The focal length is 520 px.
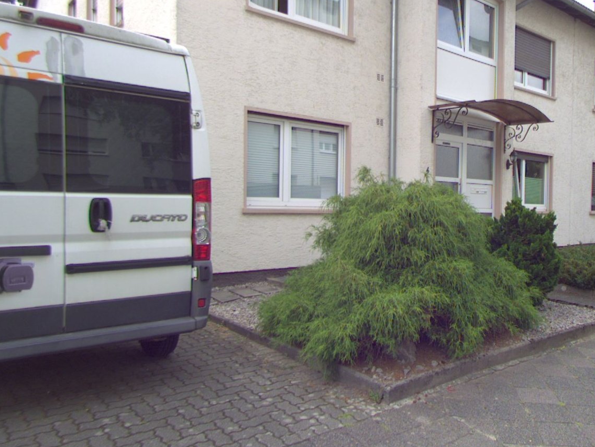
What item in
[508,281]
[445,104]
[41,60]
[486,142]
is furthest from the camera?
[486,142]

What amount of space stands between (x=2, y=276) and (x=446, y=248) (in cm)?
317

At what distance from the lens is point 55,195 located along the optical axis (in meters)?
3.56

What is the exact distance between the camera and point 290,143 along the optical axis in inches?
319

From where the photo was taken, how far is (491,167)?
10.1 metres

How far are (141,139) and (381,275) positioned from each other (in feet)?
7.01

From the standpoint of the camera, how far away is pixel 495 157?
32.6 feet

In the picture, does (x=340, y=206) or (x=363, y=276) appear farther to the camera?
(x=340, y=206)

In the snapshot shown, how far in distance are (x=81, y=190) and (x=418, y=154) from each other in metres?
6.12

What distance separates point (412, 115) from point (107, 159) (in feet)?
20.2

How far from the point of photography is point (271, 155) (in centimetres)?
801

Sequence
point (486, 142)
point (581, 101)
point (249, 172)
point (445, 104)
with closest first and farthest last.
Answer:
point (249, 172), point (445, 104), point (486, 142), point (581, 101)

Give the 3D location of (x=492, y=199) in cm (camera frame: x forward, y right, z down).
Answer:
(992, 387, -47)

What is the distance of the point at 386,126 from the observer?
29.5 ft

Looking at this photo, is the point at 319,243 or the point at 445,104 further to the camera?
the point at 445,104

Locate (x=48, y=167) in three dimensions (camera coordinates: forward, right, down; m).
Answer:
(3.50, -1.53, -0.34)

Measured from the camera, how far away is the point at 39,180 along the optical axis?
3475 mm

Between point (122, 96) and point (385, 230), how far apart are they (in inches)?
87.9

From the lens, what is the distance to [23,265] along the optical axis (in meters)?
3.46

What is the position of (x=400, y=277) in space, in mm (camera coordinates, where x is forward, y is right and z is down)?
(4359, 882, 446)

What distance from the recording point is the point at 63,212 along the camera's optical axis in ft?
11.8

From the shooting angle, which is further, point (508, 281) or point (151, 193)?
point (508, 281)

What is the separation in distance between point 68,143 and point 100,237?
0.62 metres
